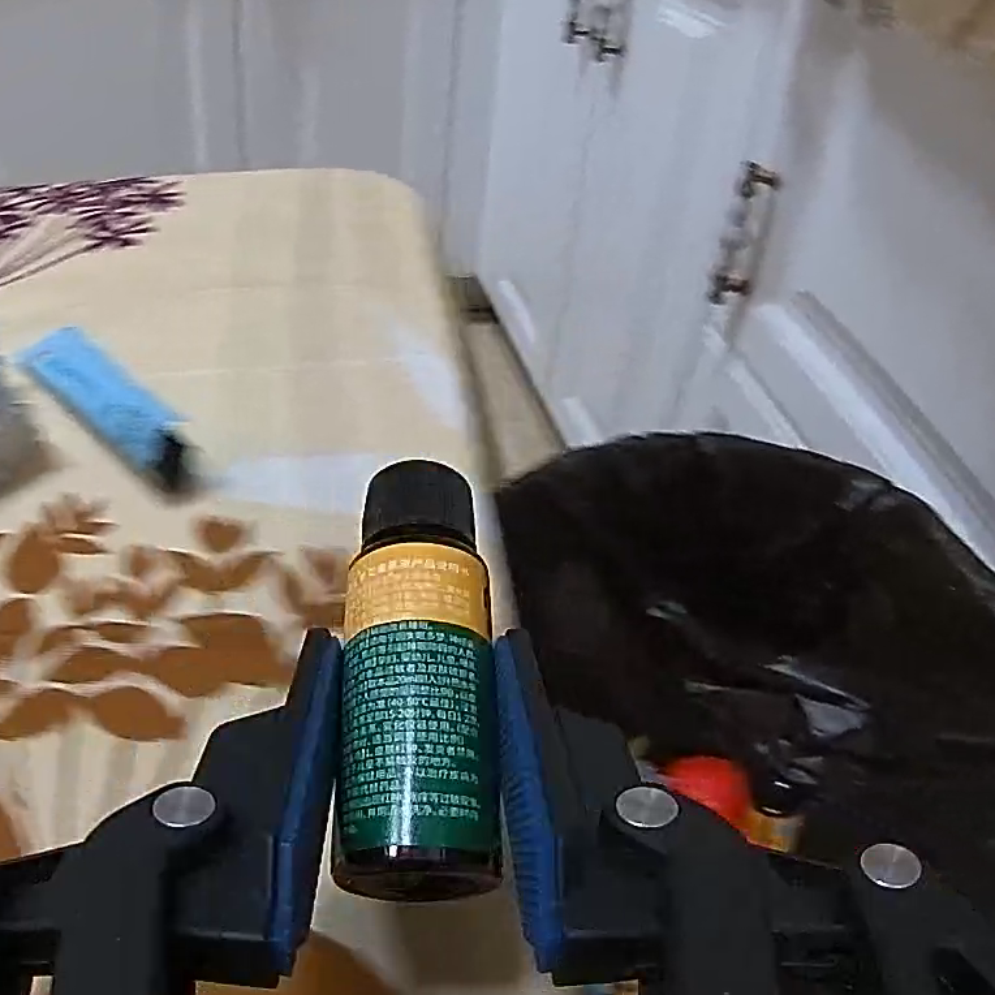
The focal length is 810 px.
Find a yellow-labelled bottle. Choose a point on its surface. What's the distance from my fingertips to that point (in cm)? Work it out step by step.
Where the fingertips would meet: at (427, 677), depth ≈ 12.9 cm
Yellow-labelled bottle: at (420, 677), depth ≈ 10.7 cm
Forward = object depth - fingertip depth = 10.7 - 12.9 = -2.2 cm
Right of the fingertips ≈ -0.1 cm
Down from the fingertips ≈ -0.6 cm
Total distance = sqrt(forward^2 + right^2 + down^2) = sqrt((-2.2)^2 + (-0.1)^2 + (-0.6)^2) = 2.3 cm
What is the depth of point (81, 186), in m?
0.316
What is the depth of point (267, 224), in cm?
29.0
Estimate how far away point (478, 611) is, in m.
0.119
